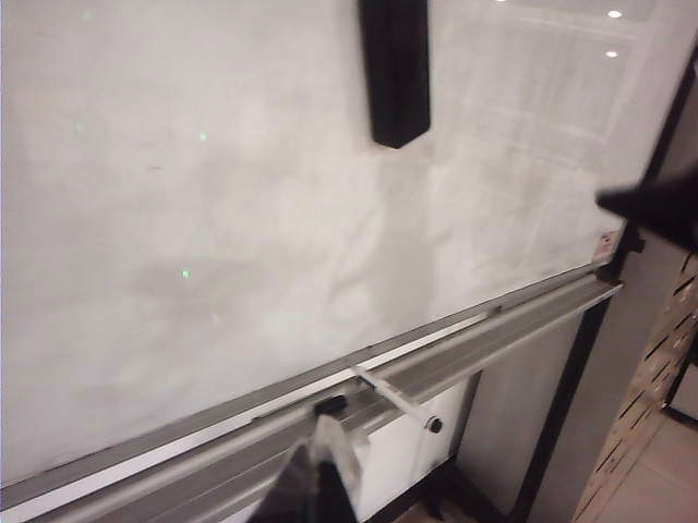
What's the approach-axis offset to the marker at (412, 409) from the fingertips? Answer: The marker at (412, 409): 230 millimeters.
The whiteboard at (214, 234) sits on which side of the fingers, left or right? Answer: The answer is left.
How far forward along the gripper's axis does the whiteboard at (214, 234) sit relative to the gripper's fingertips? Answer: About 166 millimeters, forward only.
Relative to my gripper, is the marker at (412, 409) on the left or the right? Answer: Right, no doubt.
Euclidean distance, fingertips → the black eraser at (333, 405)? Answer: It's 297 millimeters.
